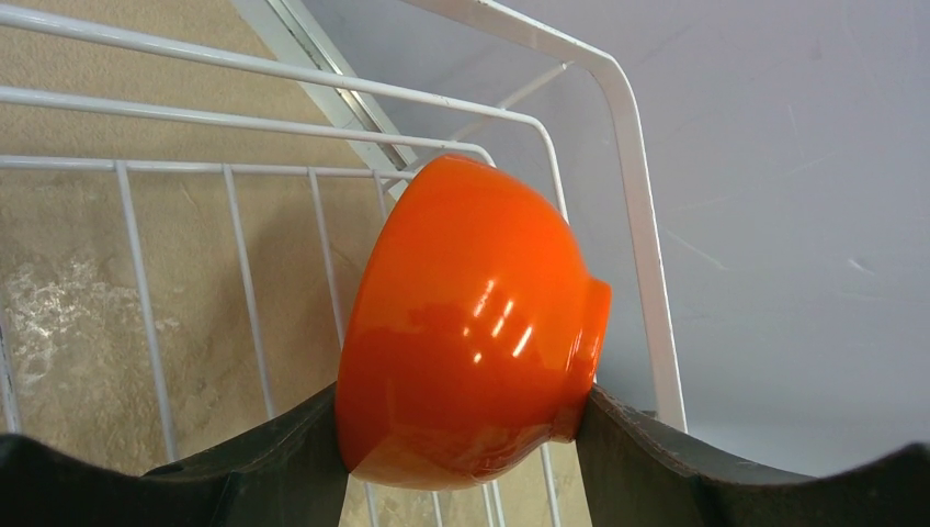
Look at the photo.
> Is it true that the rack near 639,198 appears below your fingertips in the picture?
No.
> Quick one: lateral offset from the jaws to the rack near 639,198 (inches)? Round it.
3 inches right.
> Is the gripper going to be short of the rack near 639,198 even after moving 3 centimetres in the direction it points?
Yes.
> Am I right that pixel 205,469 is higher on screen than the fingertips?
No.
